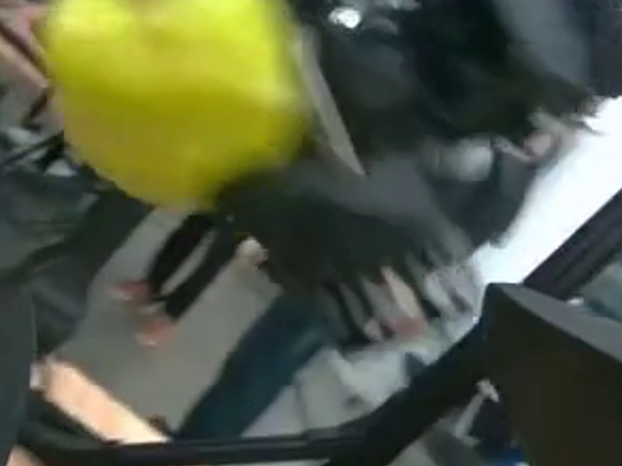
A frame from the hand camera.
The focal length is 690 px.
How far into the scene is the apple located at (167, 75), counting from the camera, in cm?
Its depth is about 17.1 cm.
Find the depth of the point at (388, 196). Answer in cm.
It's roughly 22.9 cm from the lens.
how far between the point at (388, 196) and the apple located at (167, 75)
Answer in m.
Roughly 0.089 m.
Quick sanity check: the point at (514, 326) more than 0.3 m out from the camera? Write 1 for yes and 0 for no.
0
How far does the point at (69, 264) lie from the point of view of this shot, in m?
I'd say 0.637 m.
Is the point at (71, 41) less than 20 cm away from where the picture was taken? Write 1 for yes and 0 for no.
1
